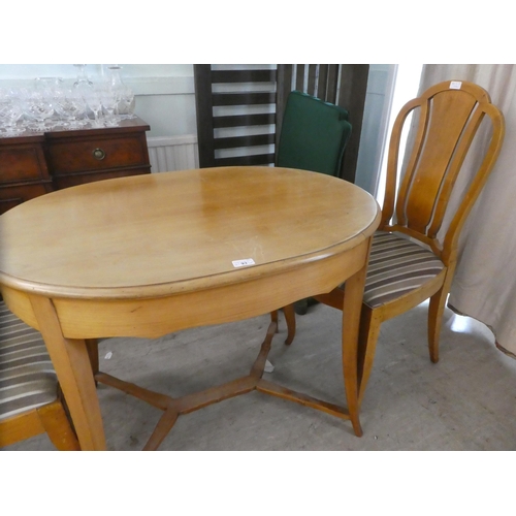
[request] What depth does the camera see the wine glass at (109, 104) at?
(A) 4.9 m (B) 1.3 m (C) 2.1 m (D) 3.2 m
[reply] C
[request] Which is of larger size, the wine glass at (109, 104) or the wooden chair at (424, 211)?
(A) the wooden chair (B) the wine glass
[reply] A
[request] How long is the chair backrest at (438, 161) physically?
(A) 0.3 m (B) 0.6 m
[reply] B
